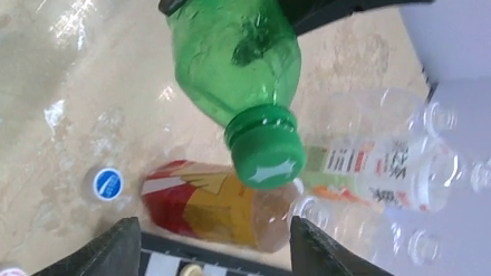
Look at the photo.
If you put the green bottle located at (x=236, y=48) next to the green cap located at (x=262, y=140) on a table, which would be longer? The green bottle.
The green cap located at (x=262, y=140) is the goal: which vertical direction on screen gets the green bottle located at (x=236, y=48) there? Down.
